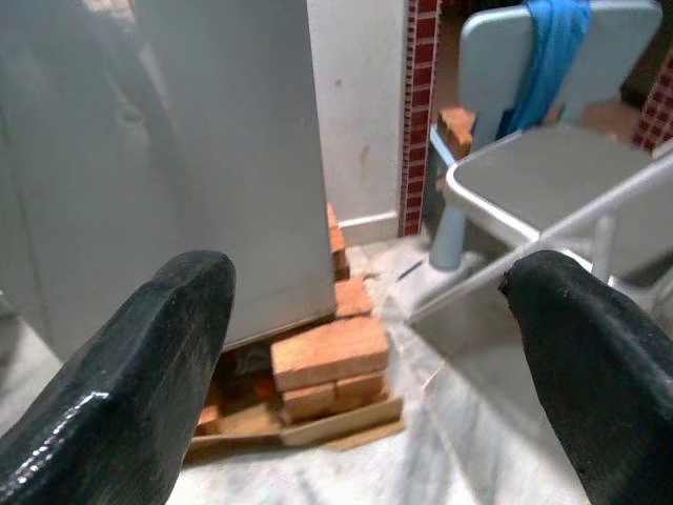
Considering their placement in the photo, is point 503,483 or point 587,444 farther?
point 503,483

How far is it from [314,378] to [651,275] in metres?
0.539

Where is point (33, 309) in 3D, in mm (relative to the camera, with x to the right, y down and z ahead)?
(-412, 80, 566)

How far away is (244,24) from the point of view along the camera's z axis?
441 millimetres

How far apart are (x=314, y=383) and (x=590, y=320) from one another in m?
0.740

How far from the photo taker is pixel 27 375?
38.94 inches

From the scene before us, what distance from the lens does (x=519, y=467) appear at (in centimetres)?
77.3

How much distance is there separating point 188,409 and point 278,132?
1.608ft

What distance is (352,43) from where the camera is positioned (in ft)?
2.999

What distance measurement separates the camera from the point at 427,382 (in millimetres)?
908

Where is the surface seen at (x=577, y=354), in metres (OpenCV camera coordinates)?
(0.043, 0.018, 0.075)

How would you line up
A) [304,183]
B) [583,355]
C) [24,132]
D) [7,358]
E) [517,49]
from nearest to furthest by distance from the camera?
[583,355] → [24,132] → [304,183] → [517,49] → [7,358]

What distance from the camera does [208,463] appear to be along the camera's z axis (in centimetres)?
81.7

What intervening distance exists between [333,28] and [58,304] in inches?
28.85

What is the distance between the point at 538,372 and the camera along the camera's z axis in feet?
0.292

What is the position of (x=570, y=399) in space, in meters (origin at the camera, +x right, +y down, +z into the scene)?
(0.043, 0.028, 0.077)

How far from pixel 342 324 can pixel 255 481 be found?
1.102ft

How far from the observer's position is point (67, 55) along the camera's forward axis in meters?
0.401

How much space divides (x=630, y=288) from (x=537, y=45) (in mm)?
471

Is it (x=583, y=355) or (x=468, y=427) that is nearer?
(x=583, y=355)

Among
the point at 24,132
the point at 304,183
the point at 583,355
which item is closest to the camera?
the point at 583,355

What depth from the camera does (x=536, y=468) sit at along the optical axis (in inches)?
30.27

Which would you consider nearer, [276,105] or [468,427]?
[276,105]
